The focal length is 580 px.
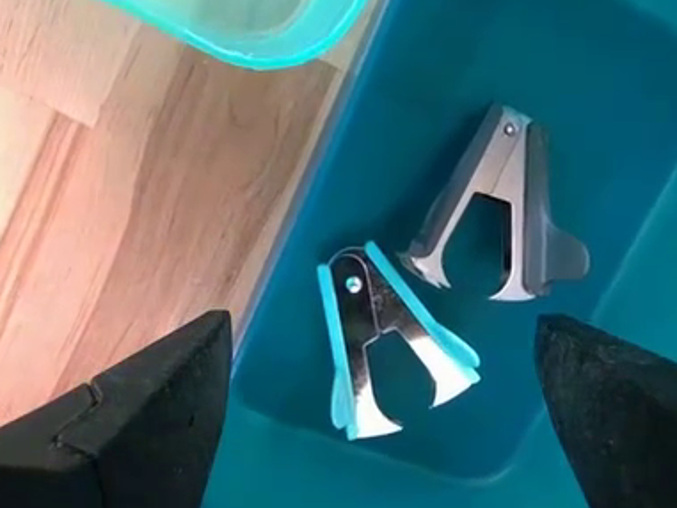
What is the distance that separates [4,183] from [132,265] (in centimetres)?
4.3

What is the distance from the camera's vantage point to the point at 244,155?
6.76 inches

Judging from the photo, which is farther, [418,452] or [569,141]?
[418,452]

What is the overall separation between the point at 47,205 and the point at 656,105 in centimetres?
19.1

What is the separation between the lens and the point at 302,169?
175 mm

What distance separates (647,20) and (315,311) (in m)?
0.14

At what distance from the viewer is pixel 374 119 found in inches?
6.86

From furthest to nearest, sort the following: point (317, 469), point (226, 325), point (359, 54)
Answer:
point (317, 469) → point (359, 54) → point (226, 325)

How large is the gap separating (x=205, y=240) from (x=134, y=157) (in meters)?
0.03

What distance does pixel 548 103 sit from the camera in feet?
0.59

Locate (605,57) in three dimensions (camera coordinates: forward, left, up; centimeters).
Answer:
(17.8, -8.3, 6.1)

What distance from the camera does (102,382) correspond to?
0.07 meters

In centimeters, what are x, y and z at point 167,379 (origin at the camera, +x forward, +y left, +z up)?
(7.6, 2.3, -1.7)

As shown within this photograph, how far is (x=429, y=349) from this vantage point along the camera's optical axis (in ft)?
0.56

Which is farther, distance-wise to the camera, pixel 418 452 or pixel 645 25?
pixel 418 452

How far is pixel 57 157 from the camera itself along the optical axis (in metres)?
0.17

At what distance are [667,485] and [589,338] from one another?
25mm

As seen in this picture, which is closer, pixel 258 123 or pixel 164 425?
pixel 164 425

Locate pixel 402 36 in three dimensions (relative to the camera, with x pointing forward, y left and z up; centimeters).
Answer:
(16.9, -1.9, 6.4)

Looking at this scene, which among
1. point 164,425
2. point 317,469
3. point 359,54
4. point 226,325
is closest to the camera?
point 164,425

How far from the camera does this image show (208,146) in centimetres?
17.0

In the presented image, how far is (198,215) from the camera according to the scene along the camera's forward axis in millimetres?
175
